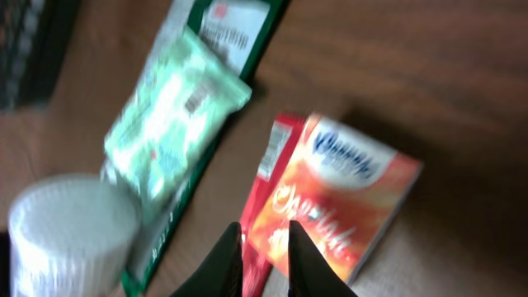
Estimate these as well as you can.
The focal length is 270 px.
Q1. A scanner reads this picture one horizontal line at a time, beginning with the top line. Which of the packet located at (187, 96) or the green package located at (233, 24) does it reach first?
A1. The green package

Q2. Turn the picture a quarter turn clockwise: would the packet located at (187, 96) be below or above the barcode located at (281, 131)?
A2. Above

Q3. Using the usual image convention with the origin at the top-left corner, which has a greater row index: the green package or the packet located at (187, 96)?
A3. The packet

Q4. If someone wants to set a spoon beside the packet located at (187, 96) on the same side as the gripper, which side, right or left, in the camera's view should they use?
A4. Right

